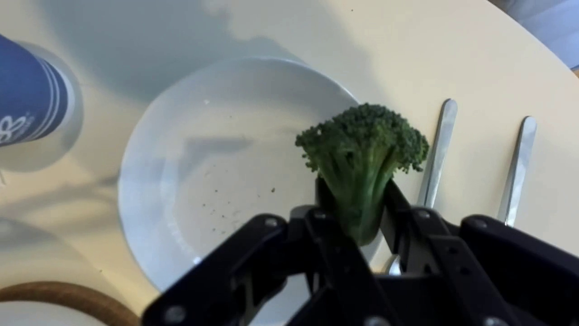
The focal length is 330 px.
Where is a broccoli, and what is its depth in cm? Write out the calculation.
Pixel: (367, 144)
Endpoints: (330, 190), (424, 137)
Apparent span = √((424 − 330)² + (190 − 137)²) = 108 px
Actual span ≈ 5.0 cm
Depth = focal length × actual span ÷ apparent span = 330 × 5.0 ÷ 108 = 15.3 cm
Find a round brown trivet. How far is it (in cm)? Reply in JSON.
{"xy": [67, 294], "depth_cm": 24.7}
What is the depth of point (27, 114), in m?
0.193
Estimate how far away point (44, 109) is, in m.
0.208
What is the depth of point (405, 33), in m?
0.277
